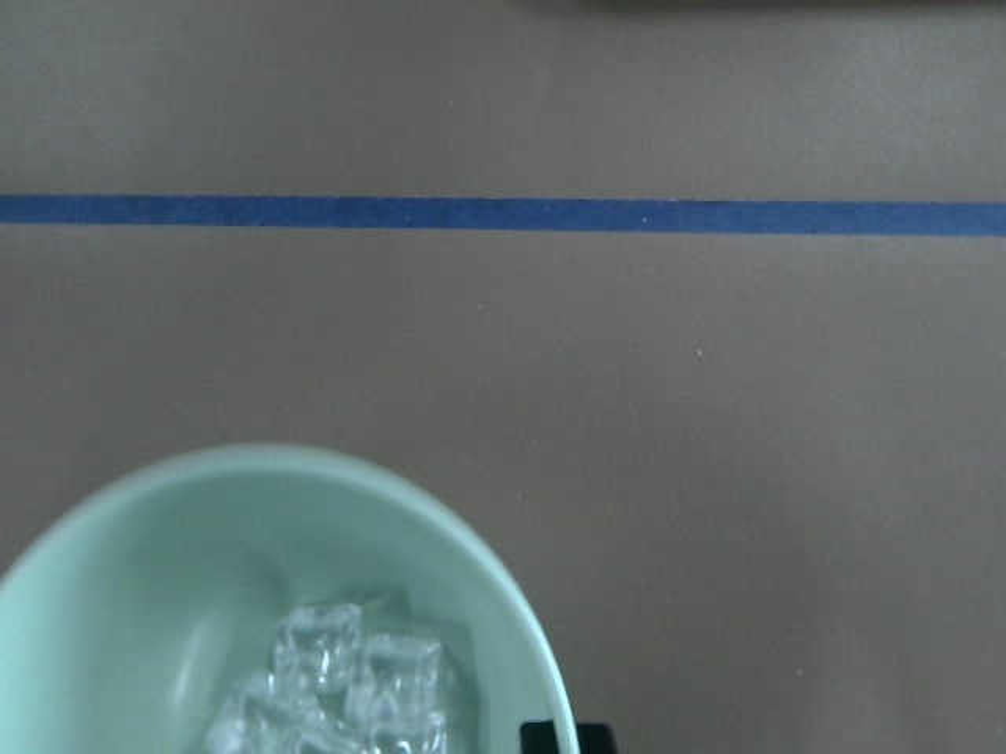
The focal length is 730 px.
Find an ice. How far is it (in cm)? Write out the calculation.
Position in the image: (319, 636)
Opposite edges: (314, 691), (318, 608)
Apparent span = sqrt((318 - 314)**2 + (691 - 608)**2) = 83 px
Real span ~ 2.0 cm
Distance = focal length * real span / apparent span = 730 * 2.0 / 83 = 17.6 cm
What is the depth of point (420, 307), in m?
0.21
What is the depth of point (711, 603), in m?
0.19
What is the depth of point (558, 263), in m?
0.21
